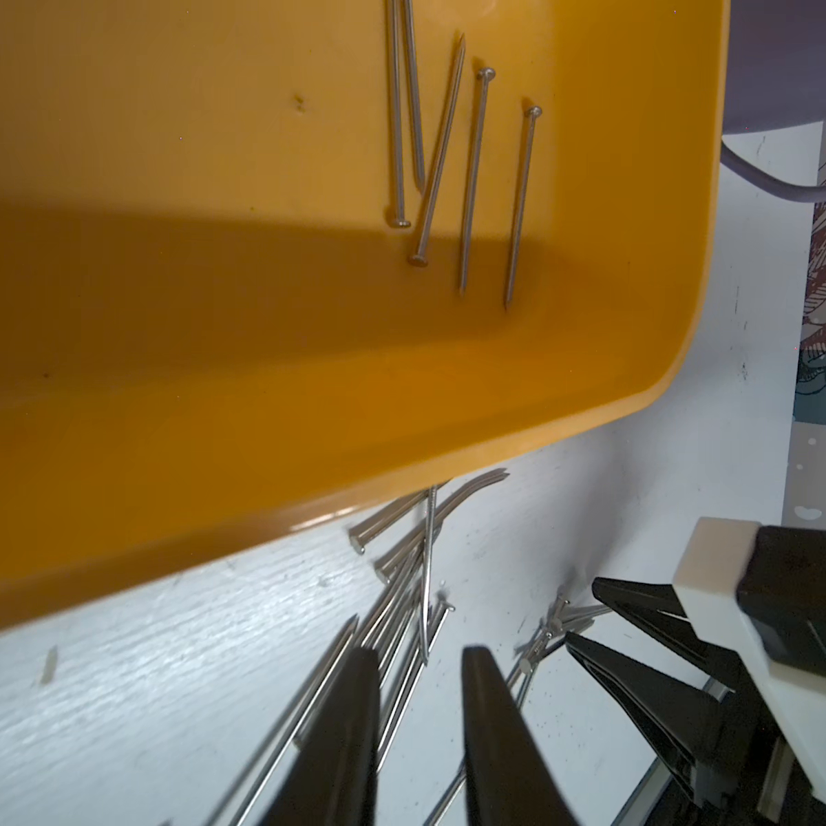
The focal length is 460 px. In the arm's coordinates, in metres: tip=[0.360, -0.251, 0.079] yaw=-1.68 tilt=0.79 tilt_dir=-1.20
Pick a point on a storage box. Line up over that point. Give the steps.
Storage box: pixel (59, 322)
Going straight down, the gripper lands at: (287, 558)
Gap right in the image ≈ -0.049 m
Gap up in the image ≈ 0.066 m
Image right, in the arm's axes = (cos(yaw), sin(yaw)) = (cos(-1.68), sin(-1.68)) = (-0.109, -0.994)
Image up, in the arm's axes = (-sin(yaw), cos(yaw)) = (0.994, -0.109)
Move = gap right × image right + gap up × image up = -0.049 × (-0.109, -0.994) + 0.066 × (0.994, -0.109) = (0.071, 0.042) m
Goal = tip + move = (0.360, -0.251) + (0.071, 0.042) = (0.431, -0.209) m
Length of the move = √(0.071² + 0.042²) = 0.082 m
Lined up before moving (within 0.02 m)? 0.082 ≥ 0.02, so no
